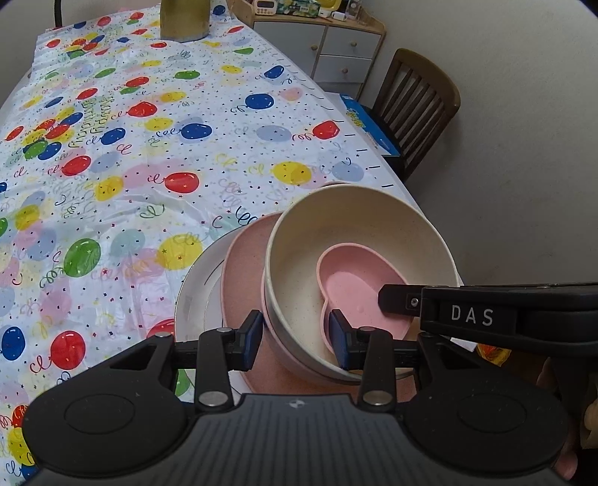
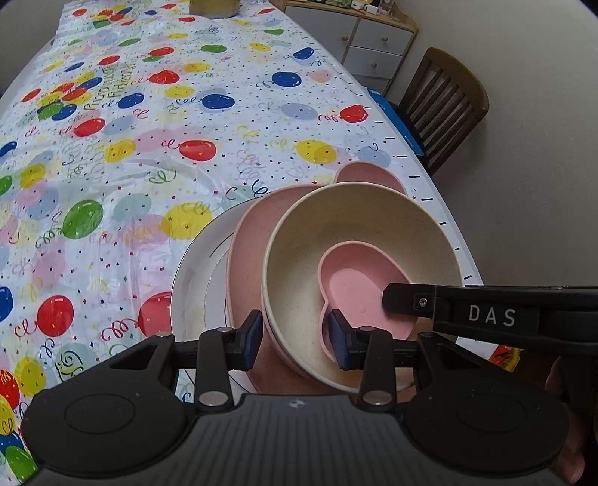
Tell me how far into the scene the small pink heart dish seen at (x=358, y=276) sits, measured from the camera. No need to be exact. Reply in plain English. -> Along the camera's viewing axis, the small pink heart dish seen at (x=358, y=276) is 17 cm out.
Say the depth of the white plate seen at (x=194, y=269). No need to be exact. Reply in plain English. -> Seen from the camera, the white plate seen at (x=194, y=269) lies at a depth of 20 cm.
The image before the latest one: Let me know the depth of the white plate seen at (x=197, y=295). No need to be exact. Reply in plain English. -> The range from the camera to the white plate seen at (x=197, y=295) is 23 cm.
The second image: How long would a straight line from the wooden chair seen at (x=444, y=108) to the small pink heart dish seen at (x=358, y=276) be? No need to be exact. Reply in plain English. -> distance from the wooden chair seen at (x=444, y=108) to the small pink heart dish seen at (x=358, y=276) is roughly 102 cm
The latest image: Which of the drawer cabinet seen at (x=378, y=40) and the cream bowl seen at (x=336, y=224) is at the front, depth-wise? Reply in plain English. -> Between the drawer cabinet seen at (x=378, y=40) and the cream bowl seen at (x=336, y=224), the one that comes first in depth is the cream bowl.
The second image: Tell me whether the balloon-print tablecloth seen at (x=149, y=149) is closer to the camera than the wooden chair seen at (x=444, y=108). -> Yes
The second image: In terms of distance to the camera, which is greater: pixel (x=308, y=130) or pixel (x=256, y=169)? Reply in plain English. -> Out of pixel (x=308, y=130) and pixel (x=256, y=169), the one further from the camera is pixel (x=308, y=130).
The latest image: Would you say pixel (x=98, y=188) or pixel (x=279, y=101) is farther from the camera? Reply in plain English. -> Of the pair pixel (x=98, y=188) and pixel (x=279, y=101), the one farther out is pixel (x=279, y=101).
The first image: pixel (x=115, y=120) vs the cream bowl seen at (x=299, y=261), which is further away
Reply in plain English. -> Checking pixel (x=115, y=120) against the cream bowl seen at (x=299, y=261), the farther from the camera turns out to be pixel (x=115, y=120).
